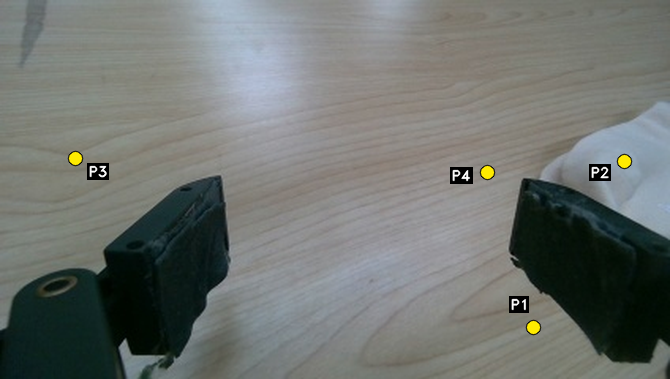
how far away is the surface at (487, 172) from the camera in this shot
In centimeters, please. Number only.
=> 18.4
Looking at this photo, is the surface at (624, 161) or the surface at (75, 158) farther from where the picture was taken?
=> surface at (624, 161)
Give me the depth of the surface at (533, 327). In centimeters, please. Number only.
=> 13.2
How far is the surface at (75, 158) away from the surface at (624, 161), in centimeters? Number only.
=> 24.9
